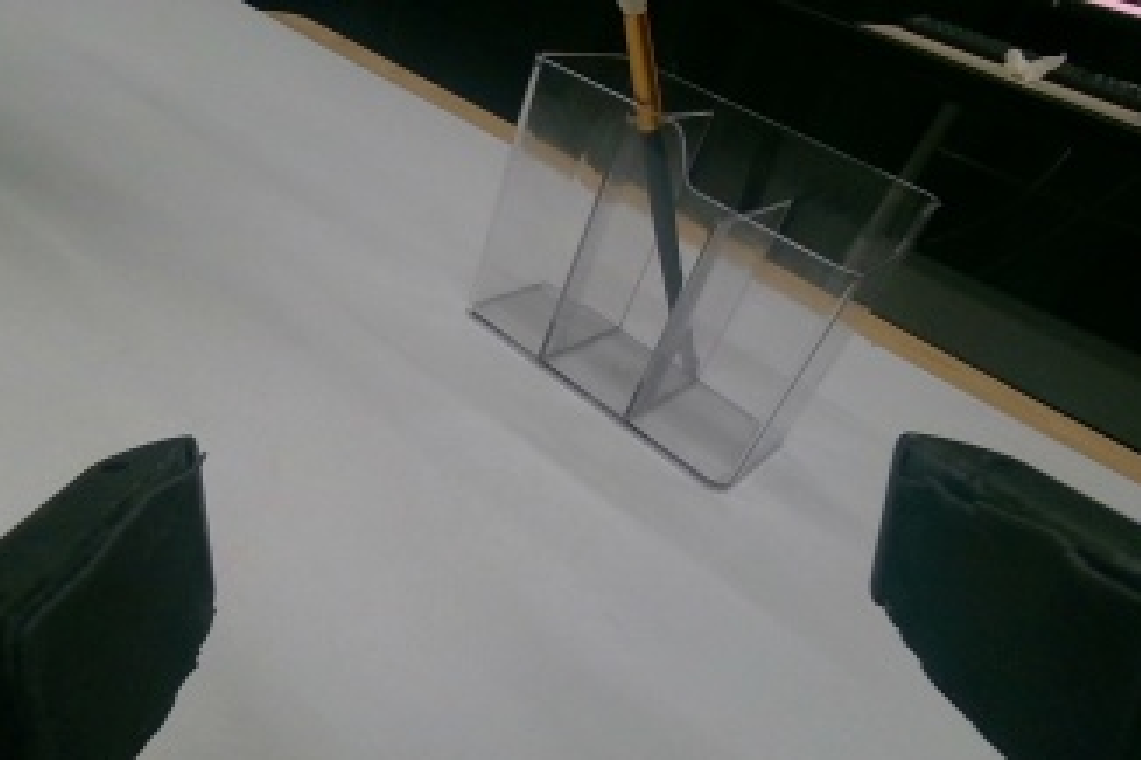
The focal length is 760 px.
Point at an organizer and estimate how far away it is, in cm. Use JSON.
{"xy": [701, 362], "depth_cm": 24.7}
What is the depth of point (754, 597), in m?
0.23
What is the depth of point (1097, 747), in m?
0.06
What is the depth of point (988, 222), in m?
1.45
